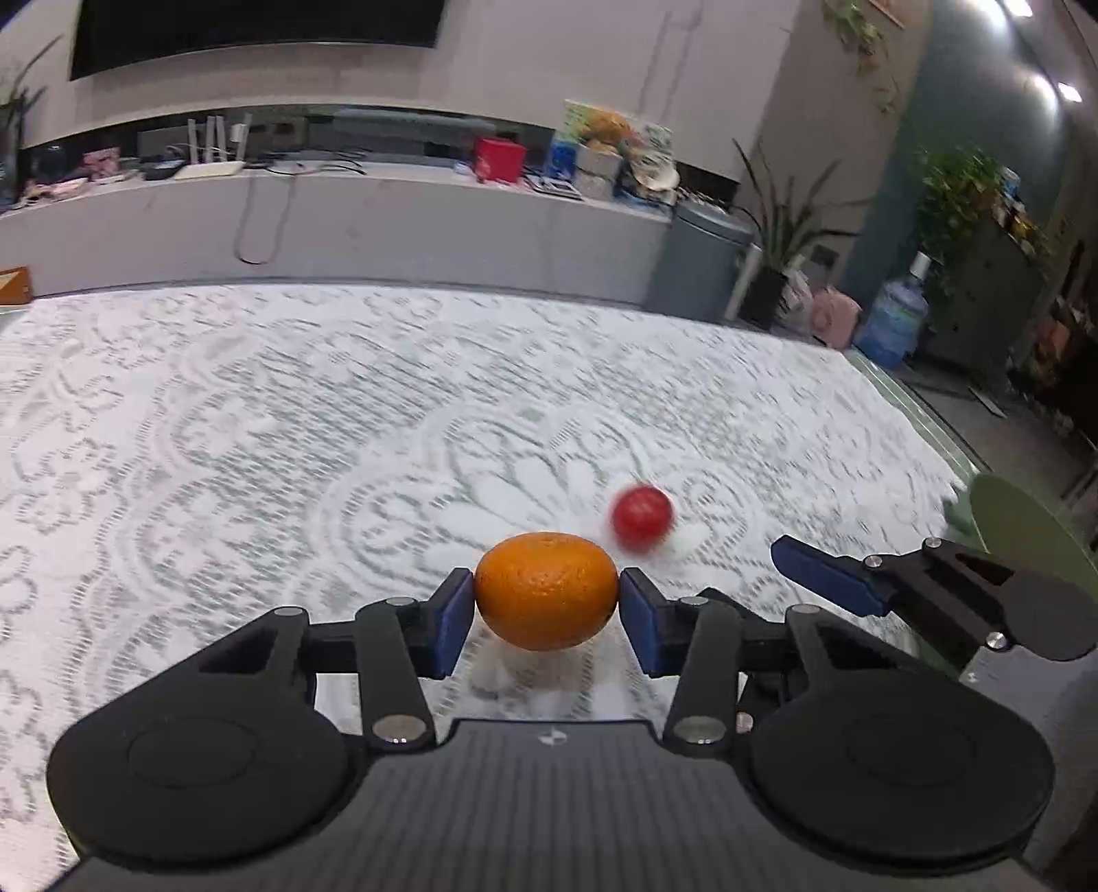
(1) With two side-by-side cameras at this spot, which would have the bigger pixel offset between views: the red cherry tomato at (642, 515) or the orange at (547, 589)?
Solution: the orange
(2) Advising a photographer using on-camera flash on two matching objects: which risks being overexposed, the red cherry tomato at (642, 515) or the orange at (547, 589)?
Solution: the orange
